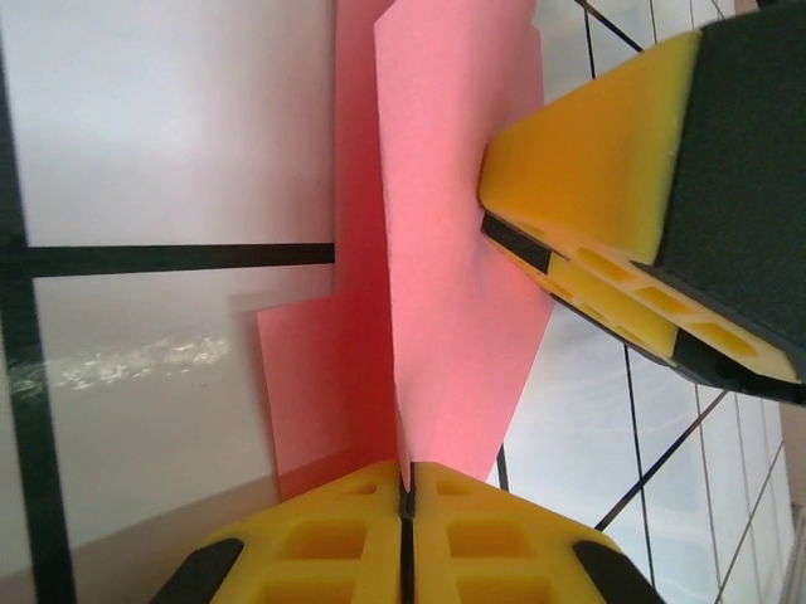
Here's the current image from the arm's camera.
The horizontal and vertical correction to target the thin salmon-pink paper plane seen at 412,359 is 1 millimeter right and 17 millimeters up.
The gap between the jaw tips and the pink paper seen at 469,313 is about 47 millimeters.
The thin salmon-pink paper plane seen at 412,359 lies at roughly 102 millimeters from the camera.
